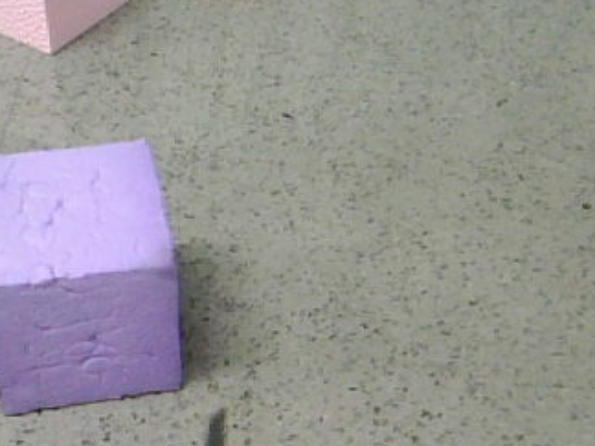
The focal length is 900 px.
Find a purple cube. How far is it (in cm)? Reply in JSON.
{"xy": [76, 283], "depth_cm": 25.6}
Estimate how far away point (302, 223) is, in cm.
35.2
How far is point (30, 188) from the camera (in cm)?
28.0
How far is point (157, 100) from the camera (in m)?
0.41
